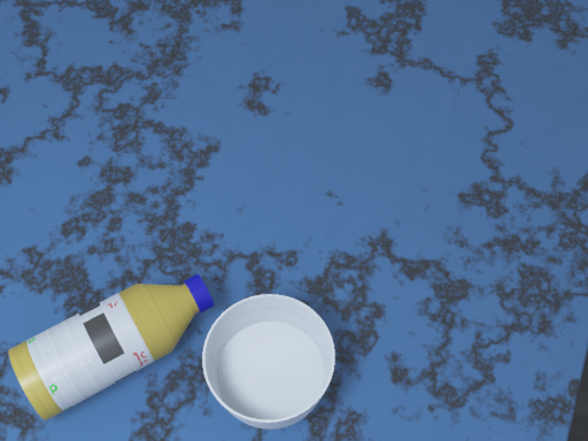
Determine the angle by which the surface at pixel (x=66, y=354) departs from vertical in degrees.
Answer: 80 degrees.
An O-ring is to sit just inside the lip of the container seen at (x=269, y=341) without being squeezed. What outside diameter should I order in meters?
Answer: 0.098 m.
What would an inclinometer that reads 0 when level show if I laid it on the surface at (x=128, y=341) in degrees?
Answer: 36 degrees.
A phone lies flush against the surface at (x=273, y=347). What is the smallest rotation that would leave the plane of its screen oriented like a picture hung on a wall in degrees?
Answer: 90 degrees.
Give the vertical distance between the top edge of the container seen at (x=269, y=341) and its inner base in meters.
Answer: 0.043 m.
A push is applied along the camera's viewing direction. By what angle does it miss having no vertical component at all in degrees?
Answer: 62 degrees.
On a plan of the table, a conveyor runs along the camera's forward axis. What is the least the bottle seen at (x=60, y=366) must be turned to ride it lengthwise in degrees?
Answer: 60 degrees.
